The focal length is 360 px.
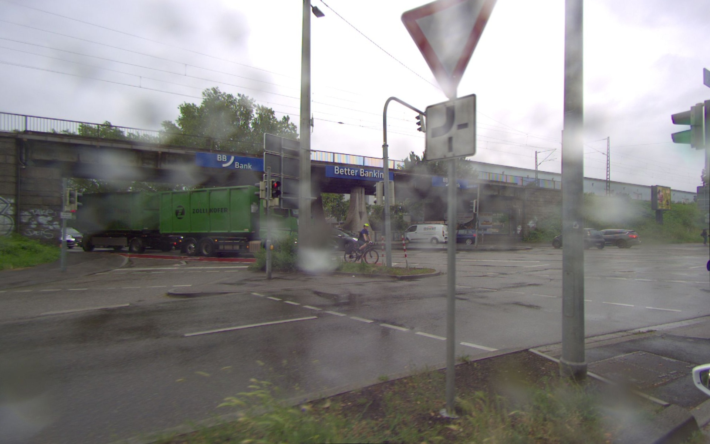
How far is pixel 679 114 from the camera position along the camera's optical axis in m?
5.02

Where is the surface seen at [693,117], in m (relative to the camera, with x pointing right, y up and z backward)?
(4.75, 1.45, -5.14)

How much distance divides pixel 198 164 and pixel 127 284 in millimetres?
16727

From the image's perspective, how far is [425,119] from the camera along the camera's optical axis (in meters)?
2.77

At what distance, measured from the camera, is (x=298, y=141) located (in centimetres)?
1397

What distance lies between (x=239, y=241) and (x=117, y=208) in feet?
33.6

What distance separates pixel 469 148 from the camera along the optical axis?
2.49m

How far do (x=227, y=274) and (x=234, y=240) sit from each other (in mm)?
8218

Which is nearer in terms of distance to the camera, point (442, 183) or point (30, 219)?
point (442, 183)

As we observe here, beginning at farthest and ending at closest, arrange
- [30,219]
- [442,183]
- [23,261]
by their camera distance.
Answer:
[30,219], [23,261], [442,183]

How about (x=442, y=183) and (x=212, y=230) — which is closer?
(x=442, y=183)

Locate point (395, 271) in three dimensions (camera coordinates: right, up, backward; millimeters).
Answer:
(1239, -1463, -11954)

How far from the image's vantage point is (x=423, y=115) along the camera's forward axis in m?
2.76

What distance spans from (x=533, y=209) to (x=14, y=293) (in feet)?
150

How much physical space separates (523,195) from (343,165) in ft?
80.3

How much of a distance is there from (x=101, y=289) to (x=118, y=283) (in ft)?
2.68

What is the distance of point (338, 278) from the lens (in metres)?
10.8

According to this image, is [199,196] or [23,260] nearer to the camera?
[23,260]

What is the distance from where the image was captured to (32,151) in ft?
68.1

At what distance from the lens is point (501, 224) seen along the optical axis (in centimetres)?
4280

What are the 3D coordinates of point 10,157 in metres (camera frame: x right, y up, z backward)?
(-18.62, 3.45, -19.55)

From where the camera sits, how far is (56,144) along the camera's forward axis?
21320mm

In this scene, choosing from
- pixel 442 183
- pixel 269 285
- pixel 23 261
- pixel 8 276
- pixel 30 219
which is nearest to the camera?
pixel 442 183
